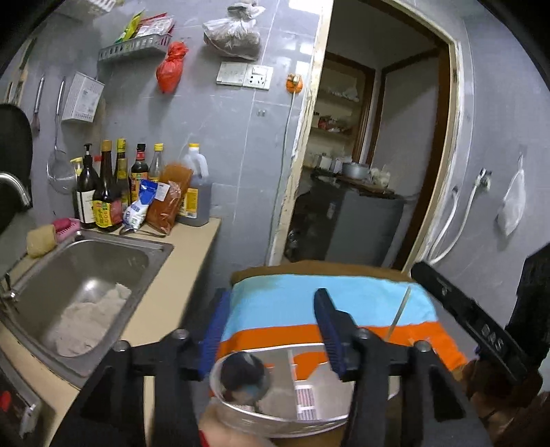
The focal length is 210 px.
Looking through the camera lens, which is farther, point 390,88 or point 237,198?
point 390,88

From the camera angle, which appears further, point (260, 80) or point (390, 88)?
point (390, 88)

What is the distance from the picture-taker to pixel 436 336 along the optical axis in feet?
1.153

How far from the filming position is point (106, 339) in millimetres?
224

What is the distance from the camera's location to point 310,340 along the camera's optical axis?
315mm

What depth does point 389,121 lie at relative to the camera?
4.532ft

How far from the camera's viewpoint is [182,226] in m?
0.623

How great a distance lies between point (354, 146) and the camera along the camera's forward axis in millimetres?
1797

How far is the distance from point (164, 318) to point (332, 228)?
1.077 meters

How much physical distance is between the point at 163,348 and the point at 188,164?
1.998 ft

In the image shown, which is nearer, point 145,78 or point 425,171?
point 145,78

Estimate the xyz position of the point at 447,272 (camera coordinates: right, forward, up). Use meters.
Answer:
(0.872, 0.777, -0.162)

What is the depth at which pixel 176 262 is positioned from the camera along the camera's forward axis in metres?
0.454

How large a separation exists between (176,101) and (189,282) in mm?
580

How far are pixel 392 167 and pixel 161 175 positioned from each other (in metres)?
1.541

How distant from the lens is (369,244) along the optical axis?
1.276 meters

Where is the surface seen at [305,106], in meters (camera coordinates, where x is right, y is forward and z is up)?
(0.111, 0.595, 0.439)

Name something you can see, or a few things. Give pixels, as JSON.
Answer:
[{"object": "blue-and-orange cloth", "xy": [309, 303]}]
